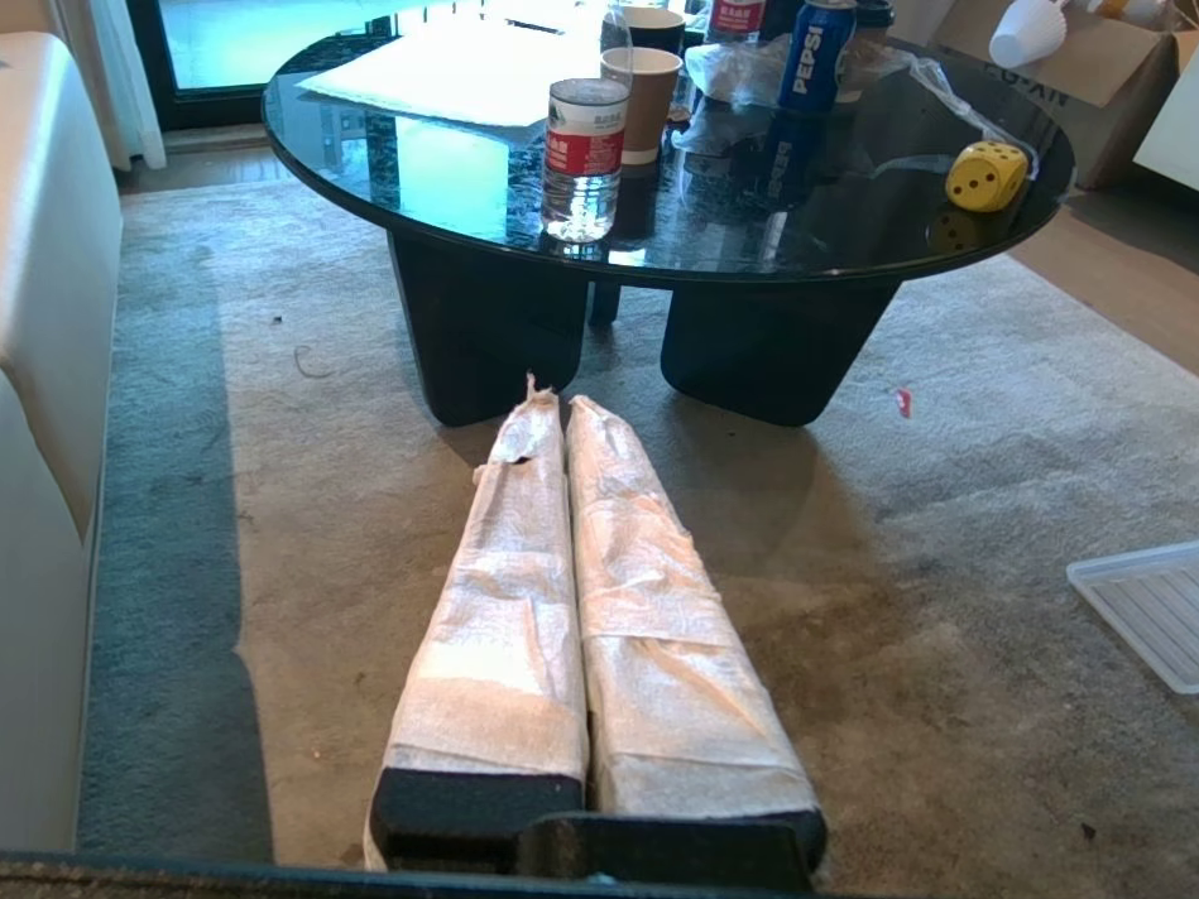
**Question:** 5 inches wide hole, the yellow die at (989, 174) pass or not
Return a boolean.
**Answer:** True

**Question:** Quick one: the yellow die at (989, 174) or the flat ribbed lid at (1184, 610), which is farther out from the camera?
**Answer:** The flat ribbed lid.

